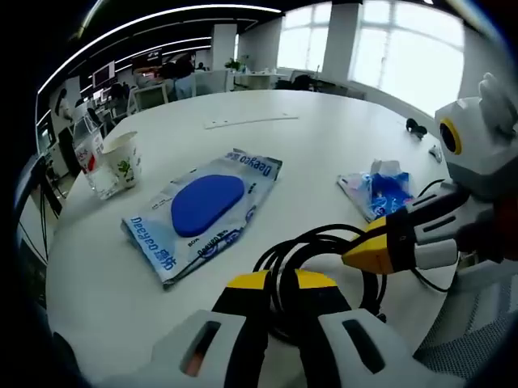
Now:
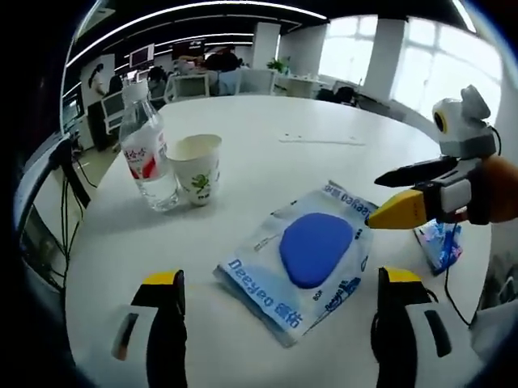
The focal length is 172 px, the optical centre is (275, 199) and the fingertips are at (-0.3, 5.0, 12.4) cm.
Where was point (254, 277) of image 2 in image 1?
[148, 229]
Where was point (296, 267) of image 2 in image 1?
[179, 219]
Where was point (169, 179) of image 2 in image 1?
[105, 169]
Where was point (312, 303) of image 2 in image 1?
[187, 249]
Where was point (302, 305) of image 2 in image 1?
[177, 251]
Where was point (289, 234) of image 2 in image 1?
[181, 194]
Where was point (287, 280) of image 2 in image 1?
[173, 231]
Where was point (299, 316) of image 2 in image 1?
[174, 260]
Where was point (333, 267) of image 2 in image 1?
[216, 219]
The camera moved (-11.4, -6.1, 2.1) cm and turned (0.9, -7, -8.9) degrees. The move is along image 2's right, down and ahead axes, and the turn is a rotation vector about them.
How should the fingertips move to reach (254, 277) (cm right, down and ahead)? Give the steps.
In image 1: (148, 229)
Lens distortion: too large to triangulate
Depth ≈ 15.7 cm
Right of the camera ≈ -2.1 cm
Down from the camera ≈ 7.7 cm
From the fingertips = (right, down, depth) − fingertips = (-2.1, 7.7, 15.7) − (-0.3, 5.0, 12.4) = (-1.8, 2.7, 3.3) cm
Between the fingers? no
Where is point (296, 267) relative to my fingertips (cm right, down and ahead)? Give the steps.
In image 1: (179, 219)
Lens distortion: too large to triangulate
Depth ≈ 16.9 cm
Right of the camera ≈ 2.2 cm
Down from the camera ≈ 7.1 cm
From the fingertips = (right, down, depth) − fingertips = (2.2, 7.1, 16.9) − (-0.3, 5.0, 12.4) = (2.5, 2.1, 4.5) cm
Between the fingers? no
